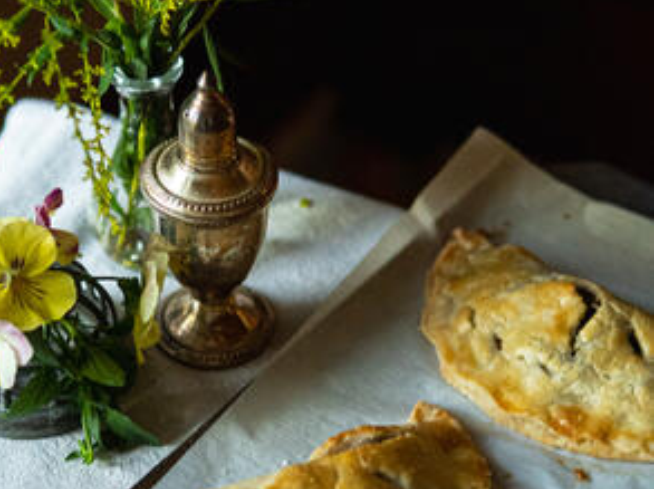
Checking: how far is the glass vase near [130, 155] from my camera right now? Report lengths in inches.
28.6 in

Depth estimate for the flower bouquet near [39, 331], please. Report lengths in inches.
26.1 in

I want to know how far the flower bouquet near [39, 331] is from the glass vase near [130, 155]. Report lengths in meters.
0.100 m

